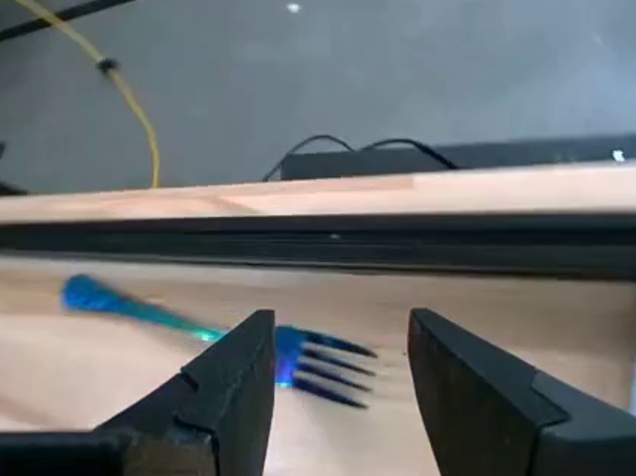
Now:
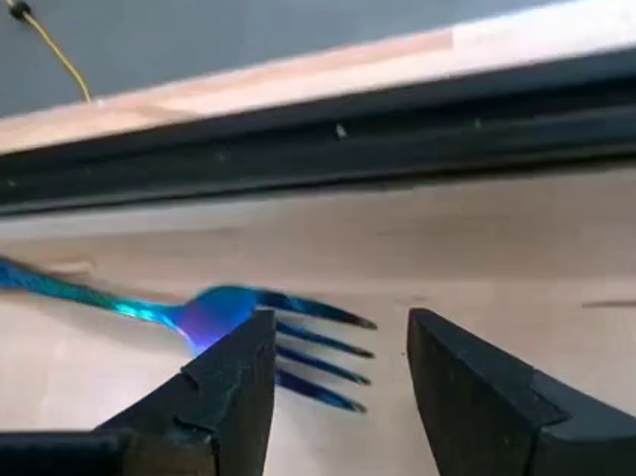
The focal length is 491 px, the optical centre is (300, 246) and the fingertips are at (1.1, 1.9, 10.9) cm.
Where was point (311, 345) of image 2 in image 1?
[327, 365]
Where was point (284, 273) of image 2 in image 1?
[309, 318]
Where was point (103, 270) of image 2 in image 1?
[186, 306]
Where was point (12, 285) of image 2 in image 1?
[122, 311]
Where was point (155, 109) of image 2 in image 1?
[223, 201]
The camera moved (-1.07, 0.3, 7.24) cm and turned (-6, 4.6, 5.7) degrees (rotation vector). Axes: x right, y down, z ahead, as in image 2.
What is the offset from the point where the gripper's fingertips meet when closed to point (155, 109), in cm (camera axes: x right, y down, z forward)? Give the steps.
Same point in image 1: (223, 201)
Lens distortion: small
With the camera's turn undone = (223, 201) rotated by (6, -4.6, -5.7) degrees = (174, 158)
Disparity in y = 158 - 109 = 49 px
Pixels from centre = 158 - 246 = -88 px
Depth = (focal length * move down - pixels from centre * move ahead) / disparity = (491 * 0.3 - (-88) * 7.24) / 49 = (147.3 - (-637.12)) / 49 = 784.42 / 49 = 16.0 cm
Right of the camera = (x - centre x) * depth / focal length = (155 - 300) * 16.0 / 491 = -4.7 cm
Down from the camera = (y - centre y) * depth / focal length = (109 - 246) * 16.0 / 491 = -4.5 cm
Offset = (right, down, depth) - fingertips = (-4.7, -4.5, 16.0) - (1.1, 1.9, 10.9) = (-5.8, -6.4, 5.1) cm
Between the fingers? no
